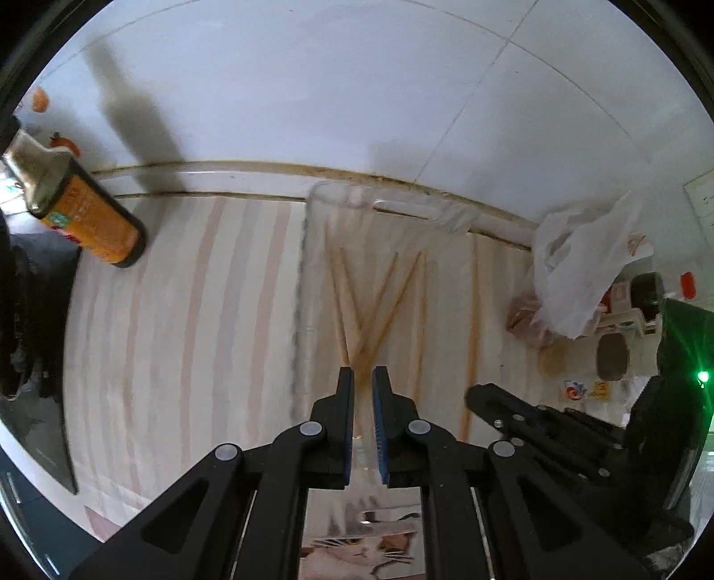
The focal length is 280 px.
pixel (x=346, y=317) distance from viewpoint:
27.4 centimeters
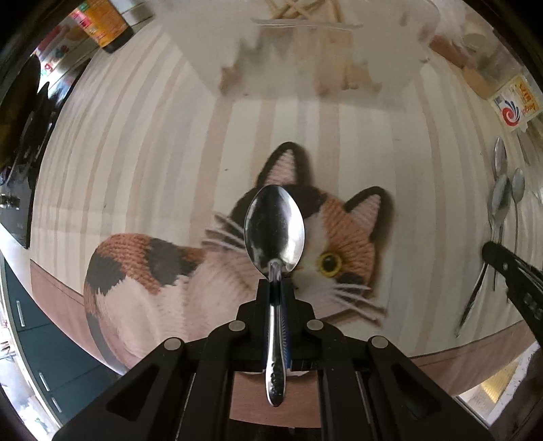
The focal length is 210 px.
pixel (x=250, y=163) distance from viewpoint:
13.5 centimeters
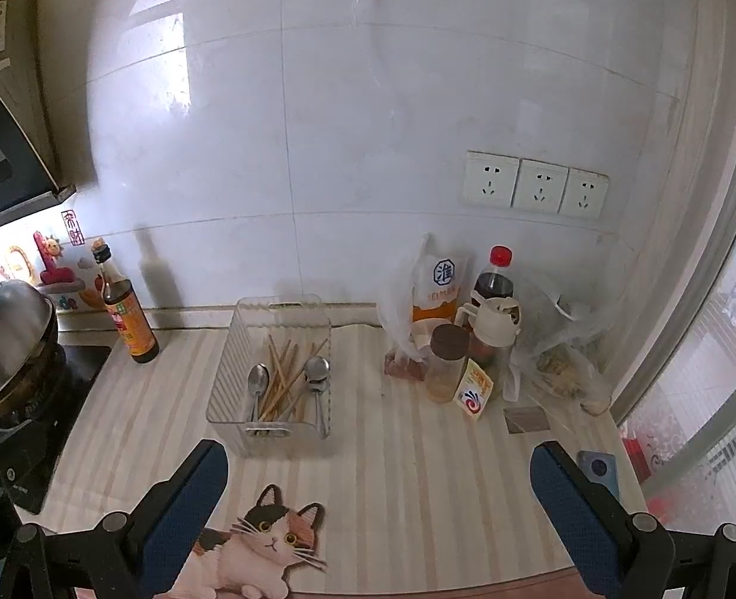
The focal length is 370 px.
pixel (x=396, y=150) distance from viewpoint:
51.1 centimeters
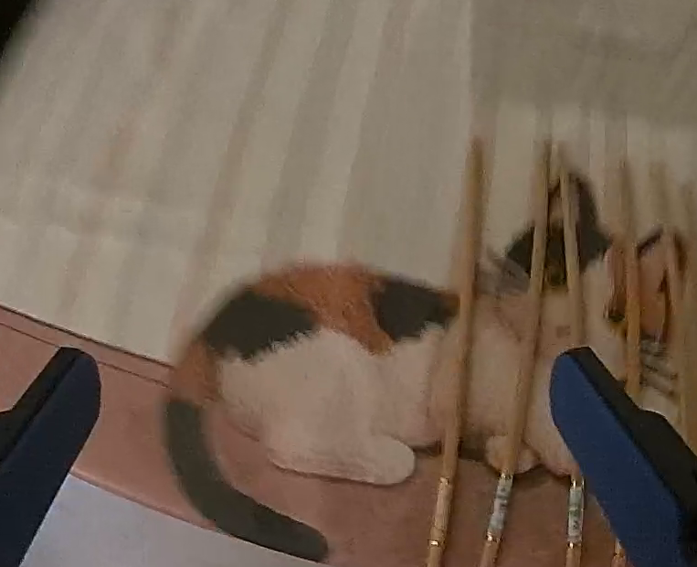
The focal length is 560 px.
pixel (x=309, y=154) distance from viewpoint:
31.8 centimeters
